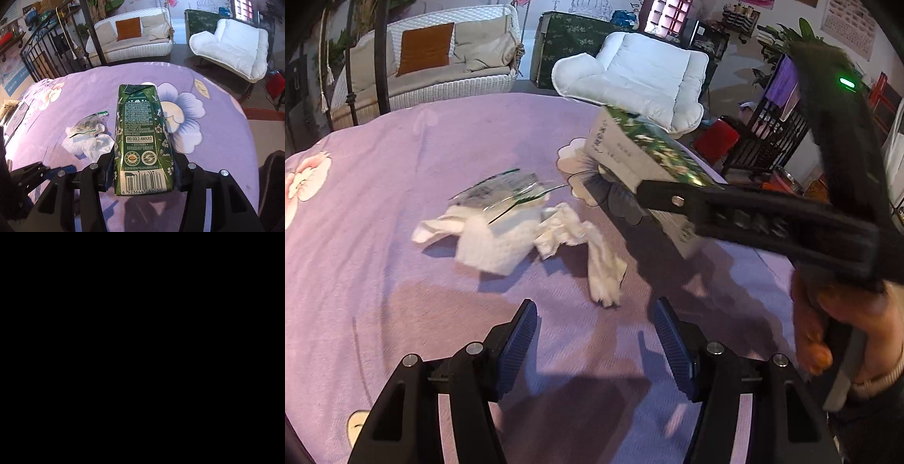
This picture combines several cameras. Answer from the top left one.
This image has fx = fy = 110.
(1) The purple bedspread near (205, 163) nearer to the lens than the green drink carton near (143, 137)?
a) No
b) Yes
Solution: a
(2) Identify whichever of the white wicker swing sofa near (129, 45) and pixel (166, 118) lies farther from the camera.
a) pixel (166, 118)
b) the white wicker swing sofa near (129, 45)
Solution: b
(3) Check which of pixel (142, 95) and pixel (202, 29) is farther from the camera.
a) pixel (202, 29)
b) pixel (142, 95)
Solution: a
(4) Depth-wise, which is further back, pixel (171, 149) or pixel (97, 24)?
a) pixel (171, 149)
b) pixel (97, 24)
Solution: b
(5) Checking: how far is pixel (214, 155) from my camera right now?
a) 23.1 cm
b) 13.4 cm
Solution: b
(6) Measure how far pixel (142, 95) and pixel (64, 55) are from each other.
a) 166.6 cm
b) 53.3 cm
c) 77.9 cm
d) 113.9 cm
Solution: a
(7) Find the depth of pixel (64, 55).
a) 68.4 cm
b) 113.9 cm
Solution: b
